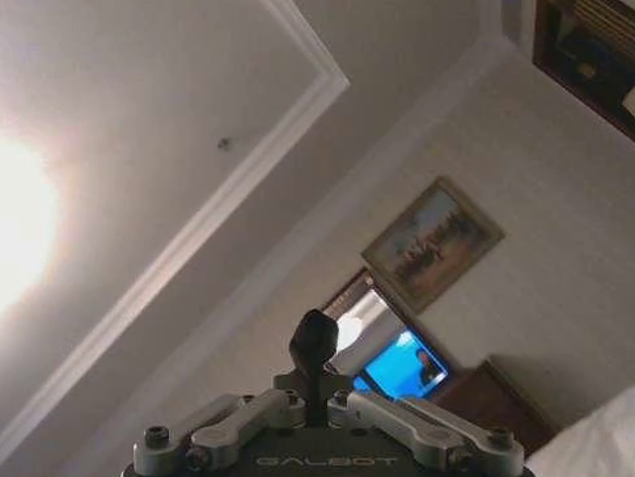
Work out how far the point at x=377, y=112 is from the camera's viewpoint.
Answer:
Roughly 3.48 metres
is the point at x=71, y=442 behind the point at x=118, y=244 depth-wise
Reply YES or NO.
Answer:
YES
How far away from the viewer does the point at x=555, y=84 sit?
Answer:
Roughly 3.53 metres
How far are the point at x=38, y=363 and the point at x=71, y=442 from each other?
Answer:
Roughly 1.22 metres
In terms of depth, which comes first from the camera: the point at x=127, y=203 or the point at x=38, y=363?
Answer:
The point at x=127, y=203
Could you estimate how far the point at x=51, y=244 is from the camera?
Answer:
Roughly 2.46 metres
